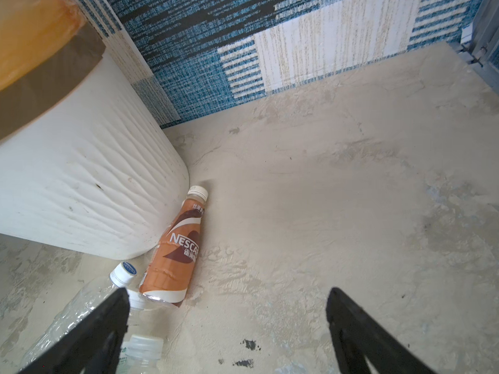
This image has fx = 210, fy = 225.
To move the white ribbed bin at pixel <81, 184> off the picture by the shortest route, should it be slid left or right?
left

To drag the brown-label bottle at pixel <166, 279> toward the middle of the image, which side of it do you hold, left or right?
right

